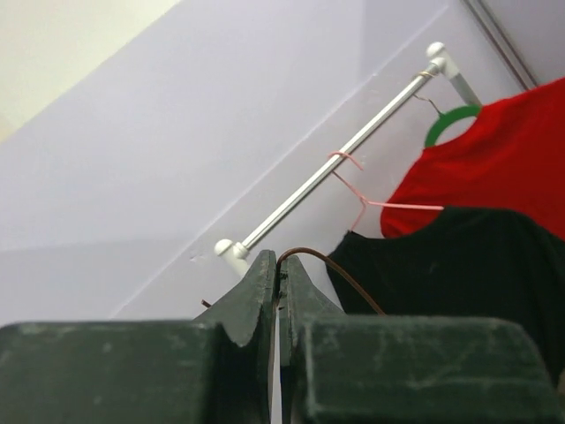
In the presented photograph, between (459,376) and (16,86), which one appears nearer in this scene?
(459,376)

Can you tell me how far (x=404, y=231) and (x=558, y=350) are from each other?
11.56 inches

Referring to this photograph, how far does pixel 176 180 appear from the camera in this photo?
71.5 centimetres

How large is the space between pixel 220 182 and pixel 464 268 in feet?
1.476

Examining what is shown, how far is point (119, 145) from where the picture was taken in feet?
2.255

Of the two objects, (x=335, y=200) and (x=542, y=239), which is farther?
(x=335, y=200)

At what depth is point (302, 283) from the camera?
0.348 feet

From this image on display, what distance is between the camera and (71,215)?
0.666 metres

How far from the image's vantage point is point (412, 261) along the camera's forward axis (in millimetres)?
613

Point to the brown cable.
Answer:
(332,265)

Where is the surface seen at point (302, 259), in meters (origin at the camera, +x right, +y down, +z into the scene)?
(0.041, 0.097, 0.782)

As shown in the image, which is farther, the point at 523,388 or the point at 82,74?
the point at 82,74

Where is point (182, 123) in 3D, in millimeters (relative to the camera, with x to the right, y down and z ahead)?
(-189, -167, 718)

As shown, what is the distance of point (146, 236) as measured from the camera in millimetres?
701

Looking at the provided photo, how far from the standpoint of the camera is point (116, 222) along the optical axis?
686 mm

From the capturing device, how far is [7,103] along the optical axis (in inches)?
27.29

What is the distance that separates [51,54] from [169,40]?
0.225 m

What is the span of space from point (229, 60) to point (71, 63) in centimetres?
30.1
